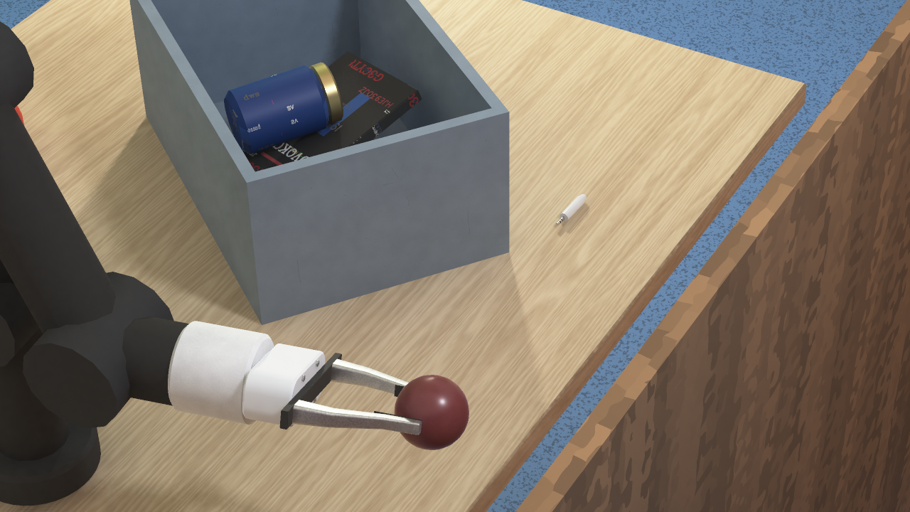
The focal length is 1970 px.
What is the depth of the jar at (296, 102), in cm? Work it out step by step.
Real size ≈ 11.1 cm
Opposite edges: (229, 125), (337, 89)
Size in pixels = sqrt((337 - 229)^2 + (125 - 89)^2) = 114 px
Distance = focal length * real size / size in pixels = 1970 * 11.1 / 114 = 191.8 cm
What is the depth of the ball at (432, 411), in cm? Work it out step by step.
Real size ≈ 5.5 cm
Opposite edges: (422, 376), (443, 447)
Size in pixels = sqrt((443 - 422)^2 + (447 - 376)^2) = 74 px
Distance = focal length * real size / size in pixels = 1970 * 5.5 / 74 = 146.4 cm
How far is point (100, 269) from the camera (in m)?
1.53
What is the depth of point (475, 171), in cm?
187.7
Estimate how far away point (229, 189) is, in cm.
185.1
